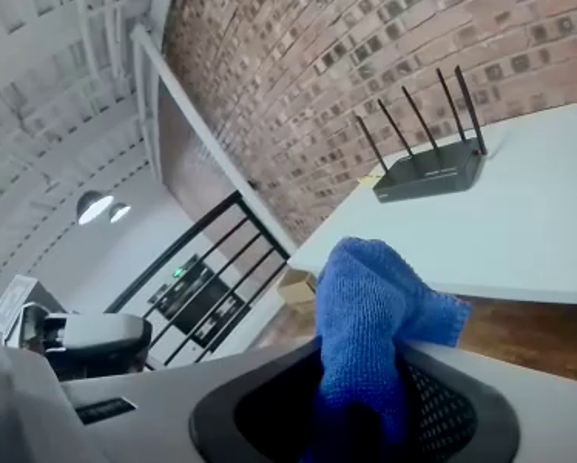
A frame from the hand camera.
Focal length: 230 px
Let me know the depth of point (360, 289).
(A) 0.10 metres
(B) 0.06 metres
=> A
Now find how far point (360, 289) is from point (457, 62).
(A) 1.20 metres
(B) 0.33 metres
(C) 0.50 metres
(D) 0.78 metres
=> D
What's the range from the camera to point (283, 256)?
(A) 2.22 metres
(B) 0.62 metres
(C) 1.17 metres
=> A
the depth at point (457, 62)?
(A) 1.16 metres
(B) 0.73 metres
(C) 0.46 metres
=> C
